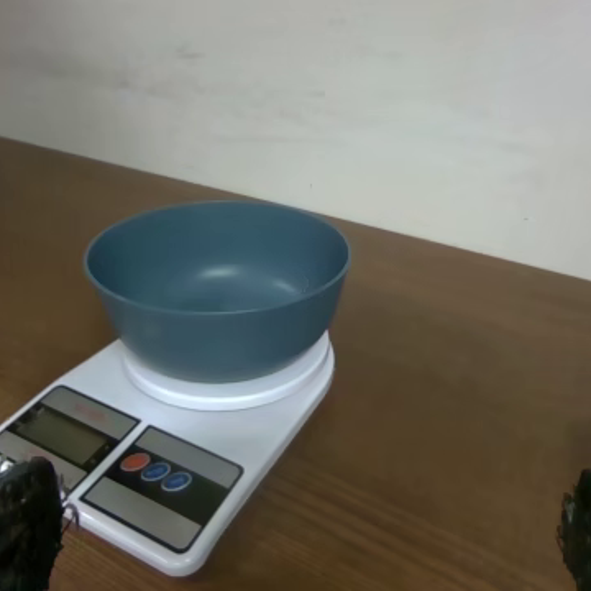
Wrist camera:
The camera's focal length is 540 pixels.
How far is the scale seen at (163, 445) laterally from where the fingertips are?
A) 0.09 metres right
B) 0.09 metres left
B
Figure out the distance from the fingertips to the bowl seen at (217, 273).
A) 0.34 metres
B) 0.18 metres
C) 0.66 metres
A
Determine the axial distance between the fingertips and the scale.
A) 0.37 metres
B) 0.17 metres
C) 0.08 metres
B
